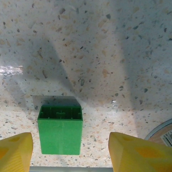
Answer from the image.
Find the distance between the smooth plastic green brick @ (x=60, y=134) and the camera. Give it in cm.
10.1
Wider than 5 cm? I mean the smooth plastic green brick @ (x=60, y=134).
No.
